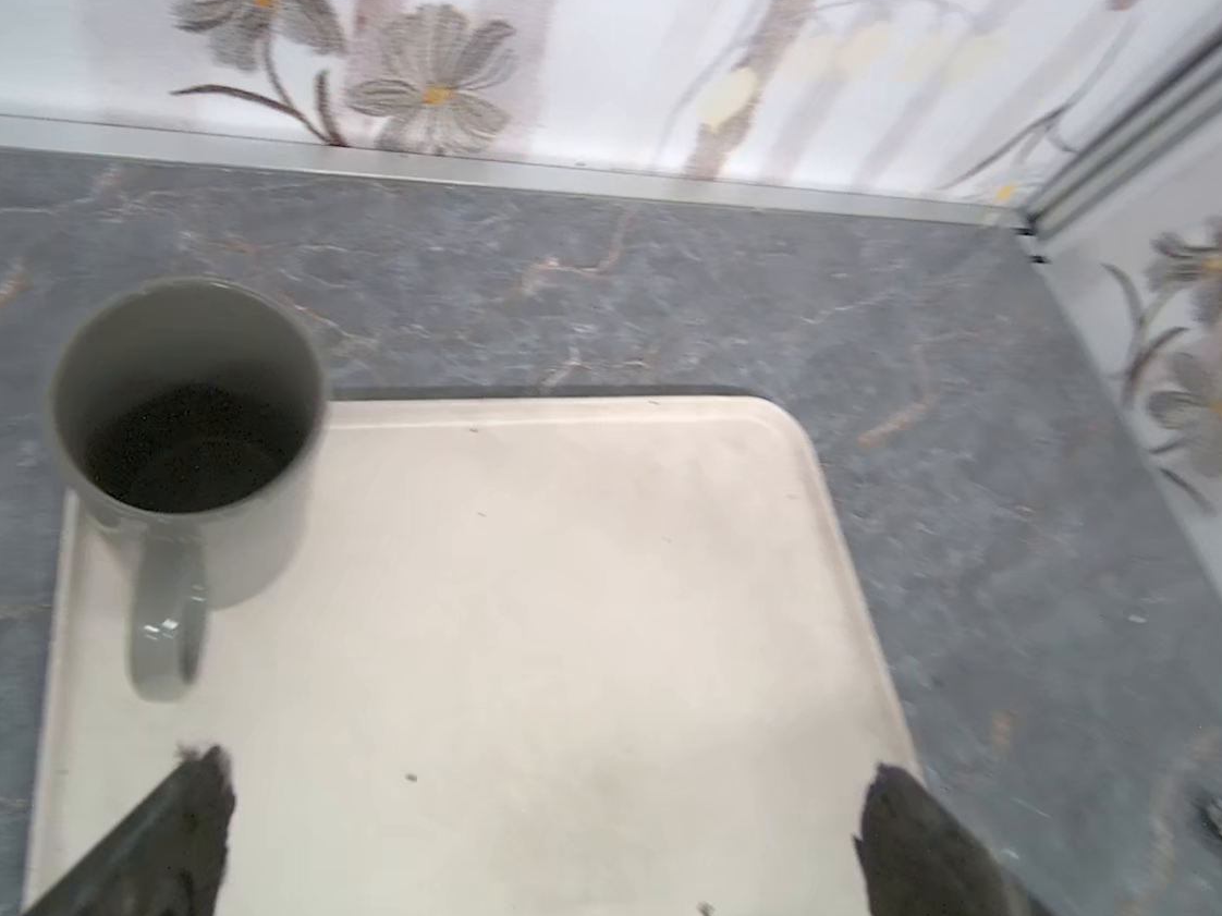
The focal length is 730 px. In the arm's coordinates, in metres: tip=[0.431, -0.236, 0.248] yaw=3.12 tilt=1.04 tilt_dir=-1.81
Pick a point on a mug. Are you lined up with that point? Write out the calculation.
Mug: at (191, 375)
Where the gripper would land if lowered vertically: (332, 829)
Error right in the image ≈ -0.077 m
Error up in the image ≈ 0.137 m
Image right, in the arm's axes = (cos(yaw), sin(yaw)) = (cos(3.12), sin(3.12)) = (-1.000, 0.022)
Image up, in the arm's axes = (-sin(yaw), cos(yaw)) = (-0.022, -1.000)
Move = error right × image right + error up × image up = -0.077 × (-1.000, 0.022) + 0.137 × (-0.022, -1.000) = (0.074, -0.139) m
Target = tip + move = (0.431, -0.236) + (0.074, -0.139) = (0.505, -0.375) m
Distance to move = √(0.074² + (-0.139)²) = 0.157 m
Lined up (within 0.02 m)? 0.157 ≥ 0.02, so no
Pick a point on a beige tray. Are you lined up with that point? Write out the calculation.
Beige tray: at (547, 701)
Where the gripper would land if lowered vertically: (332, 829)
Error right in the image ≈ 0.089 m
Error up in the image ≈ 0.046 m
Image right, in the arm's axes = (cos(yaw), sin(yaw)) = (cos(3.12), sin(3.12)) = (-1.000, 0.022)
Image up, in the arm's axes = (-sin(yaw), cos(yaw)) = (-0.022, -1.000)
Move = error right × image right + error up × image up = 0.089 × (-1.000, 0.022) + 0.046 × (-0.022, -1.000) = (-0.090, -0.044) m
Target = tip + move = (0.431, -0.236) + (-0.090, -0.044) = (0.341, -0.280) m
Distance to move = √((-0.090)² + (-0.044)²) = 0.100 m
Lined up (within 0.02 m)? 0.100 ≥ 0.02, so no
